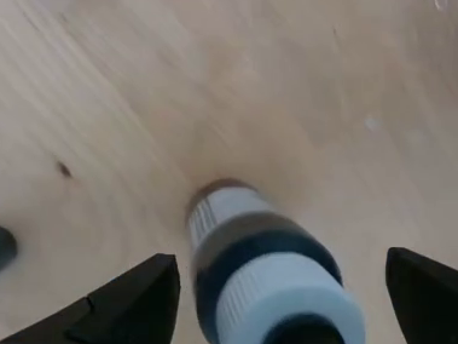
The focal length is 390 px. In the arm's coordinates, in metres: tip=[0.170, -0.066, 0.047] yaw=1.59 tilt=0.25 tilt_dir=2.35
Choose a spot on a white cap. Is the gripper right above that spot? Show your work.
White cap: pixel (264, 297)
Spot straight below the gripper: (286, 263)
Gap right in the picture ≈ -0.013 m
Gap up in the picture ≈ 0.004 m
Picture right, in the arm's axes = (cos(yaw), sin(yaw)) = (cos(1.59), sin(1.59)) = (-0.019, 1.000)
Picture up, in the arm's axes = (-sin(yaw), cos(yaw)) = (-1.000, -0.019)
Move = gap right * picture right + gap up * picture up = -0.013 * (-0.019, 1.000) + 0.004 * (-1.000, -0.019) = (-0.004, -0.013) m
New position = tip + move = (0.170, -0.066) + (-0.004, -0.013) = (0.166, -0.079) m
Length of the move = sqrt((-0.004)^2 + (-0.013)^2) = 0.014 m
Lined up (within 0.02 m)? 0.014 < 0.02, so yes
